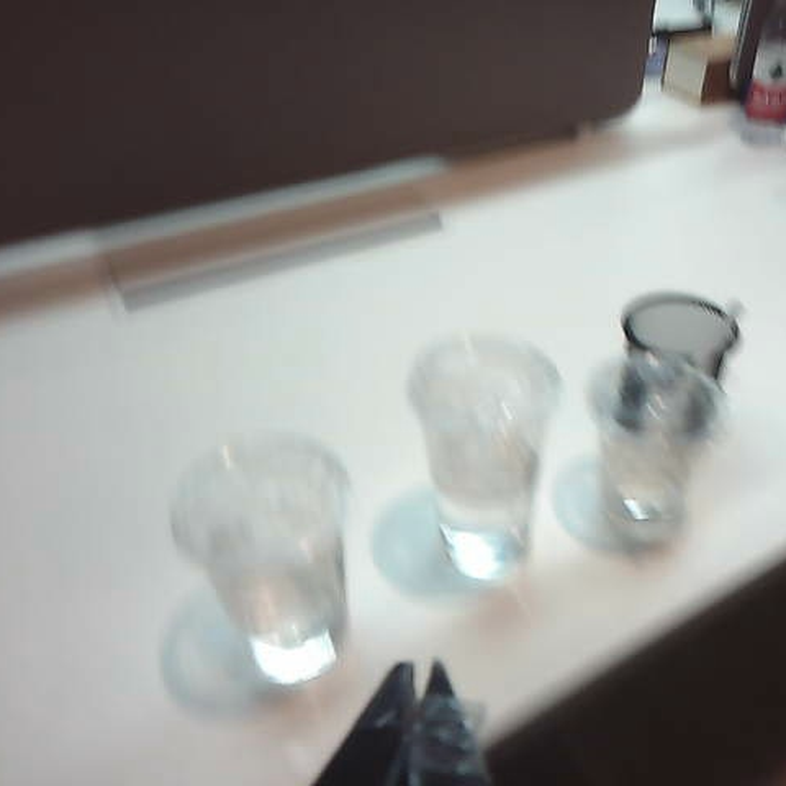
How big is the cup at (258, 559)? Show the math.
Physical size ≈ 14.4 cm
Opposite edges: (258, 436), (258, 668)
Size in the image = 668 - 436 = 232 px
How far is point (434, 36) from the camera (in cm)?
92.2
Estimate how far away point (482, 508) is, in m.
0.475
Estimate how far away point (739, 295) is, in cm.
81.6
